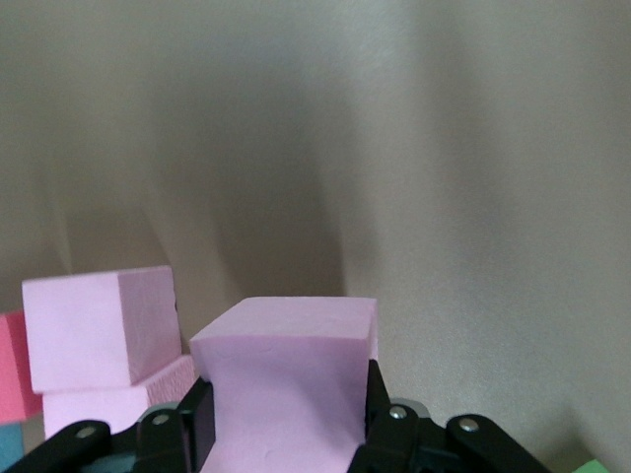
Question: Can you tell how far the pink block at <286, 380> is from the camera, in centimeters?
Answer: Approximately 12.8 cm.

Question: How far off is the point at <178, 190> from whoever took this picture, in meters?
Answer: Estimated at 0.264 m.

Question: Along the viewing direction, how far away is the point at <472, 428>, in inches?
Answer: Around 4.0 in.

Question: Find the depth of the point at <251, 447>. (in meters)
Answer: Roughly 0.132 m.

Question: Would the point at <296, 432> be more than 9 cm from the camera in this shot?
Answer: yep

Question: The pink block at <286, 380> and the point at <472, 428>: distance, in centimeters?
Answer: Roughly 5.9 cm.

